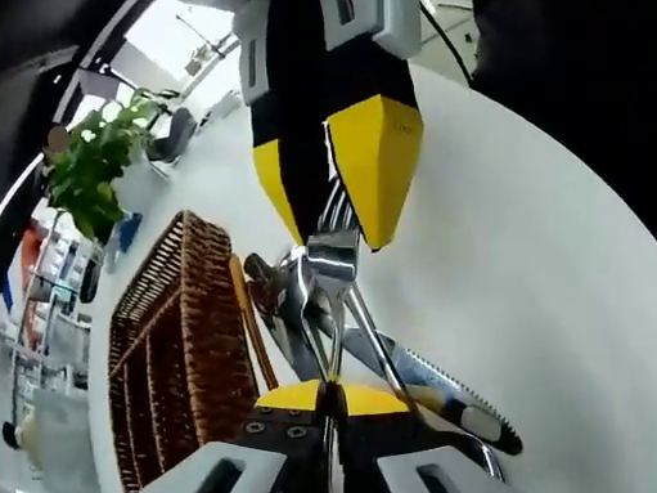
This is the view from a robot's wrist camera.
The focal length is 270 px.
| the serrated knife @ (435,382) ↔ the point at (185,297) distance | 16.1 centimetres |
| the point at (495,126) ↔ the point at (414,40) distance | 11.2 centimetres |
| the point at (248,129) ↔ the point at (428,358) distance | 37.1 centimetres |
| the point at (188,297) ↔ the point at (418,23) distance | 19.7 centimetres |
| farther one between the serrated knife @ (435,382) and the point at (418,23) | the serrated knife @ (435,382) |
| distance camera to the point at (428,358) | 11.6 centimetres |
